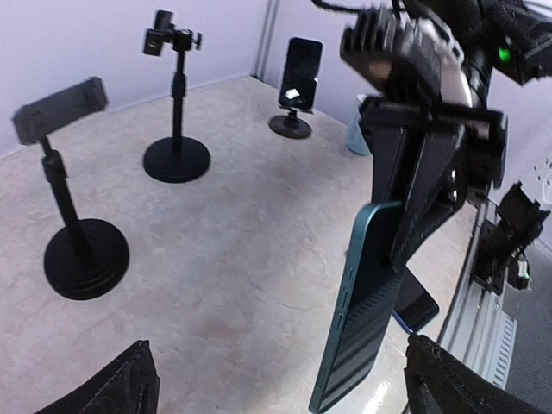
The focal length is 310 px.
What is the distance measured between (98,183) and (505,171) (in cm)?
82.5

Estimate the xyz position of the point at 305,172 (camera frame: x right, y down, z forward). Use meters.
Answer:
(0.050, -0.060, 0.530)

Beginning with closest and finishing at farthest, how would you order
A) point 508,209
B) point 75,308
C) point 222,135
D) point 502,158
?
point 502,158 → point 75,308 → point 508,209 → point 222,135

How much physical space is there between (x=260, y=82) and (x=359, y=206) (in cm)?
51.2

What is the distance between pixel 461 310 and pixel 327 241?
22.8cm

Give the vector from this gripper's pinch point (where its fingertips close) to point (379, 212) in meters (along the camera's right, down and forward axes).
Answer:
(0.048, -0.048, 0.046)

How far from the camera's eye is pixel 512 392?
27.4 centimetres

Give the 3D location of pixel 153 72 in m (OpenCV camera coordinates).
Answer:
(-0.285, -0.314, 0.620)

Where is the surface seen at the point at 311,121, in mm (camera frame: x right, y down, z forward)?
(81, -201, 689)

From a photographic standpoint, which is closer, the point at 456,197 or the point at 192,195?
the point at 456,197

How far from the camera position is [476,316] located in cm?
36.7

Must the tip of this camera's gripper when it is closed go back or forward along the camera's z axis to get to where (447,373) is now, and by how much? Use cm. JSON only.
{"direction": "back", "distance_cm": 2.8}

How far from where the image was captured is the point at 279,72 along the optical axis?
85.7 cm

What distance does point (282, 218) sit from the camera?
0.437m

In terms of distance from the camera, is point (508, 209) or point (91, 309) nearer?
point (91, 309)

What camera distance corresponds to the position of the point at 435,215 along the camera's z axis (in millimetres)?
168

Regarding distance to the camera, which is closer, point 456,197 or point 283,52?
point 456,197

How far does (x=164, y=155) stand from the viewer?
1.511ft

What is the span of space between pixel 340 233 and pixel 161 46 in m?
0.351

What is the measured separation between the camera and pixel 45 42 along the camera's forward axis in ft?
1.240

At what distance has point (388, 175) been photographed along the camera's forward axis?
0.164 m

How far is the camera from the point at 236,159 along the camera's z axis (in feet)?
1.701

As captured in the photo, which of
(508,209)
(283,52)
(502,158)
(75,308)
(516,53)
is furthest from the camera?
(283,52)

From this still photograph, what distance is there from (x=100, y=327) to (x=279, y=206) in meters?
0.295

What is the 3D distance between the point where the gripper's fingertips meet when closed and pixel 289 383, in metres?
0.214

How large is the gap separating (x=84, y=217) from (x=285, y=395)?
1.093 ft

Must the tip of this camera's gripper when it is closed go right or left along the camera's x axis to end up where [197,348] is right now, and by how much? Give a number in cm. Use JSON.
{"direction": "left", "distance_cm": 8.1}
